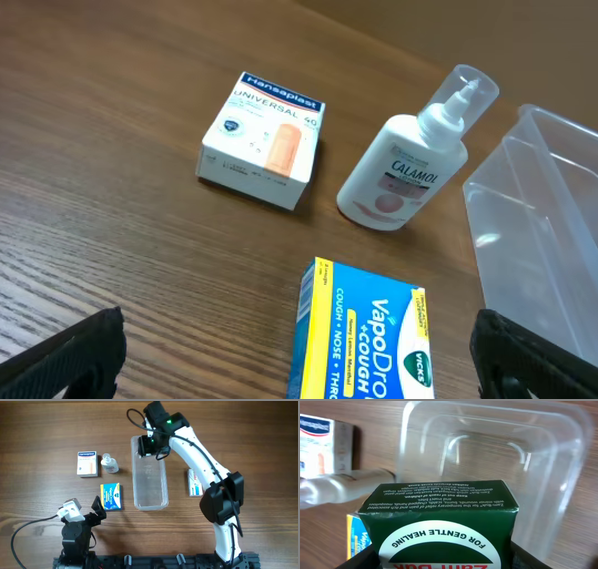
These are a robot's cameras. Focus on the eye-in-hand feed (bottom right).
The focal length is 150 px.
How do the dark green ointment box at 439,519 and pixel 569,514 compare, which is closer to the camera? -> The dark green ointment box at 439,519.
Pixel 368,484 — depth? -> 204 mm.
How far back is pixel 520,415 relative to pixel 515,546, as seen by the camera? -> 116 mm.
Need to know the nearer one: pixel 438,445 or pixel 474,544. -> Pixel 474,544.
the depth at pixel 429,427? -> 224 mm.
